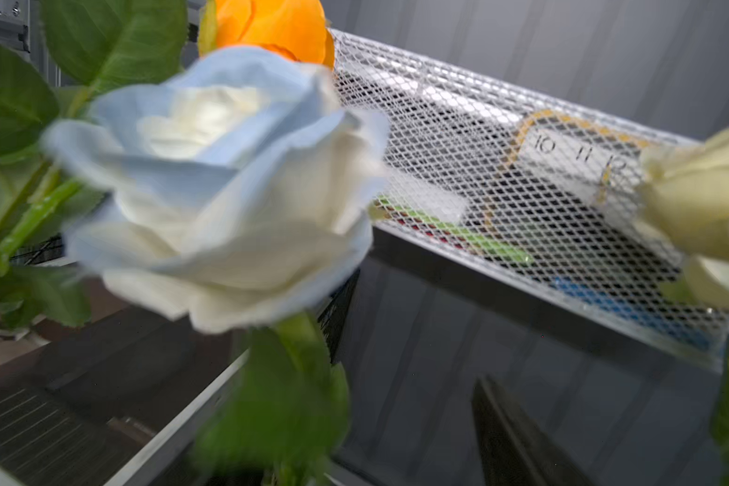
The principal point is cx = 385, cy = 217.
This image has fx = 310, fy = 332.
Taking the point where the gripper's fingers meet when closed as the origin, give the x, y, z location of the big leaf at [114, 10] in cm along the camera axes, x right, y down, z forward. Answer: (-8.6, -11.2, 0.7)
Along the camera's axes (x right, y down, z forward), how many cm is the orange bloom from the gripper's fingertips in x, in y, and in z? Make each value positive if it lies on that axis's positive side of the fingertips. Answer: (-4.4, -12.6, 3.6)
